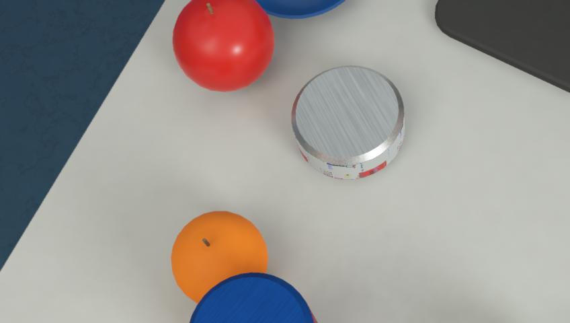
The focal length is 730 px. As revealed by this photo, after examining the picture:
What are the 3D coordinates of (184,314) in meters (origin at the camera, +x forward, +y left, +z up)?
(0.532, 0.074, -0.112)

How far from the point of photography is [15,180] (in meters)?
1.71

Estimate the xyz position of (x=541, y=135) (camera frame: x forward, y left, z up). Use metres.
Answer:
(0.545, -0.193, 0.019)

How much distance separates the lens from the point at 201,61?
553 mm

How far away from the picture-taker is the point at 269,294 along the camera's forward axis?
41.4 cm

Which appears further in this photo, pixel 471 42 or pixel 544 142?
pixel 471 42

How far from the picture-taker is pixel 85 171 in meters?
0.60

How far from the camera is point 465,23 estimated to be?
58.7 cm

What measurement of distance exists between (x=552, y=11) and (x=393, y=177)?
0.19m

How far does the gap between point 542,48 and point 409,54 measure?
0.337 ft

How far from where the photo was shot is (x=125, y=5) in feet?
6.16

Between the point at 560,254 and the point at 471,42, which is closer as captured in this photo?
the point at 560,254

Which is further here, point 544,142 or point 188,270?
point 544,142

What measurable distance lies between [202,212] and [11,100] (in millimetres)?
1400

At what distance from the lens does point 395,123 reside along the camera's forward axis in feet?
1.74

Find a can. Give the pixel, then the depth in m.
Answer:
(349, 122), 0.538 m

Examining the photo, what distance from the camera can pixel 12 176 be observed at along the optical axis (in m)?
1.71
